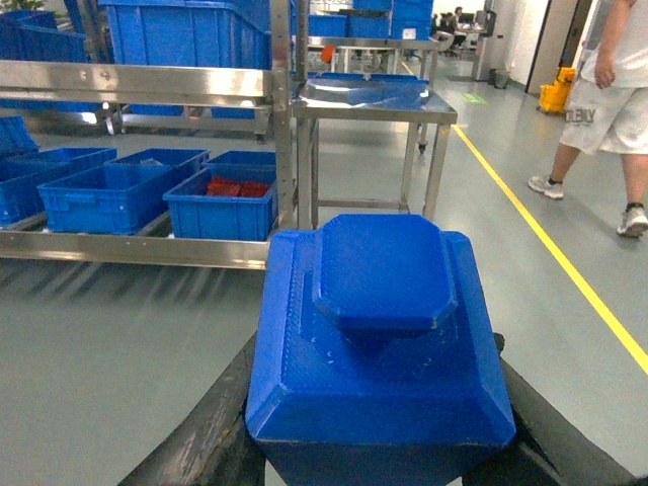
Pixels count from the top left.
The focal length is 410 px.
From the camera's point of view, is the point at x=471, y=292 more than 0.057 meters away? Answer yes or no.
yes
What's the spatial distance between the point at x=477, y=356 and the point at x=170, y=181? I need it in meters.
approximately 1.840 meters
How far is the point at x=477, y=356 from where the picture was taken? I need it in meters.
approximately 0.067 meters
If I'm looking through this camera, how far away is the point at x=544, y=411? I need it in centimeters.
approximately 7.0 centimeters
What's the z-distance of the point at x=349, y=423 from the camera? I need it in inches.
approximately 2.6 inches
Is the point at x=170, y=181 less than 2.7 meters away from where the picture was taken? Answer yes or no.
yes
